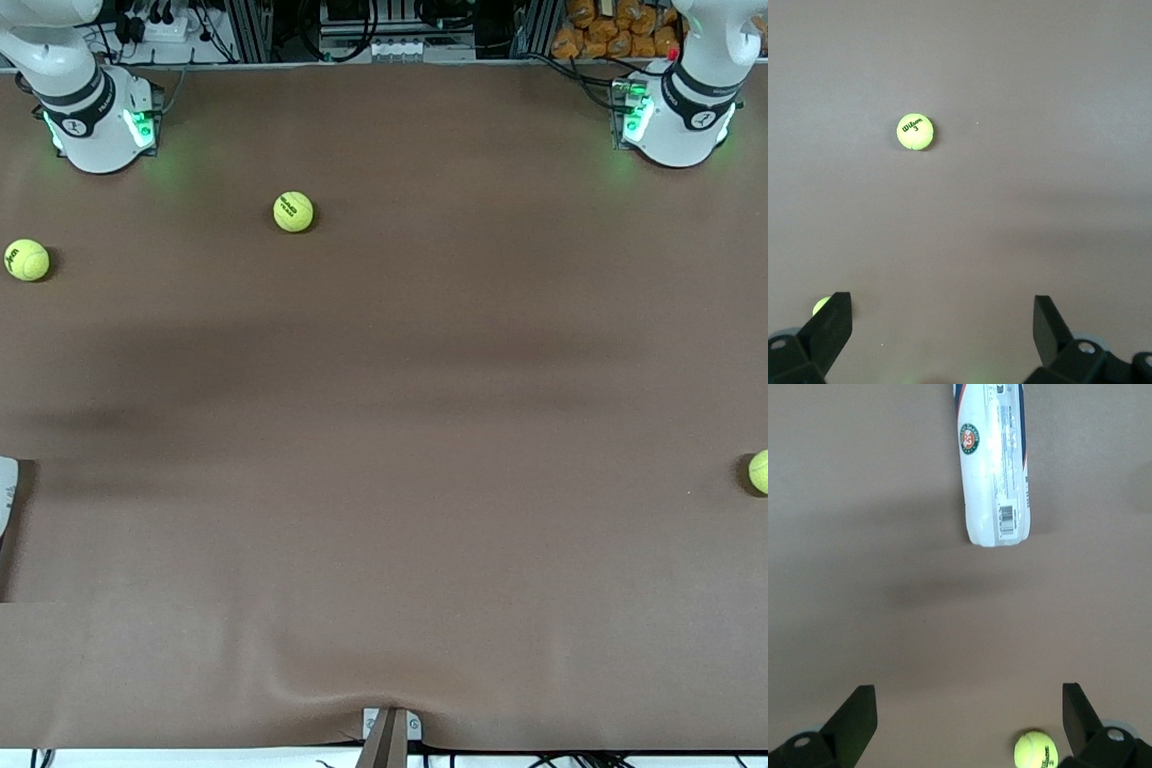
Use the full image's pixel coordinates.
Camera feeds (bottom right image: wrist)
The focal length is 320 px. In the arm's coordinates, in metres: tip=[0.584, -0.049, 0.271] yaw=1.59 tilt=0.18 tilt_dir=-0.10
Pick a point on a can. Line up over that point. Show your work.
Can: pixel (995, 474)
Where the gripper would land: (984, 557)
Gap right in the picture: about 0.015 m
Gap up in the picture: about 0.107 m
Picture right, in the arm's axes = (cos(yaw), sin(yaw)) = (cos(1.59), sin(1.59)) = (-0.019, 1.000)
Picture up, in the arm's axes = (-sin(yaw), cos(yaw)) = (-1.000, -0.019)
Move = gap right * picture right + gap up * picture up = 0.015 * (-0.019, 1.000) + 0.107 * (-1.000, -0.019) = (-0.107, 0.013) m
Target = tip + move = (0.584, -0.049) + (-0.107, 0.013) = (0.477, -0.036) m
Length of the move = sqrt((-0.107)^2 + 0.013^2) = 0.108 m
Lined up already (within 0.02 m)? 0.108 >= 0.02, so no
